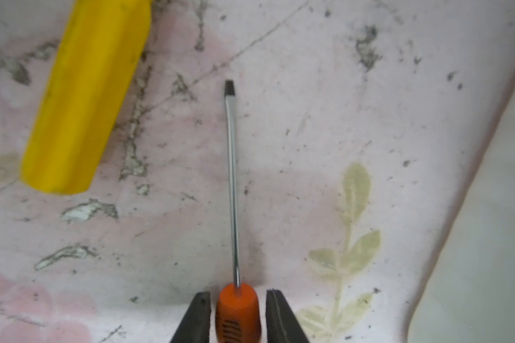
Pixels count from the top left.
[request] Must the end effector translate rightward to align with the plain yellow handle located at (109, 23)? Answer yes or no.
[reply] no
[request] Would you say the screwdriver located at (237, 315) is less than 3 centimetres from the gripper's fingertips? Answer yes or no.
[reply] yes
